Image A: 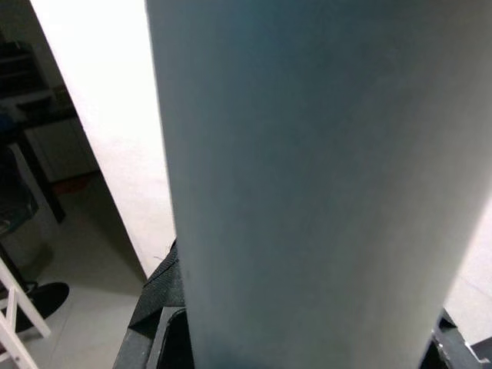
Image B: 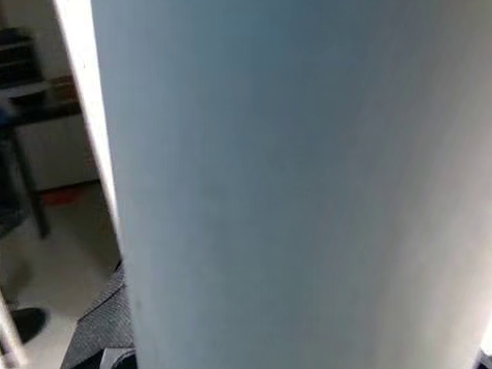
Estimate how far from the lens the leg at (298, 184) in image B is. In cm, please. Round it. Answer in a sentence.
Relative to the camera, the leg at (298, 184) in image B sits at a depth of 5 centimetres.
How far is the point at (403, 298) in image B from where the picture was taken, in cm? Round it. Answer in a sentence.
In camera coordinates, the point at (403, 298) in image B has a depth of 5 centimetres.
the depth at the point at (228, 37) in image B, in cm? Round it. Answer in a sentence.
The camera sees the point at (228, 37) in image B at a depth of 4 centimetres.
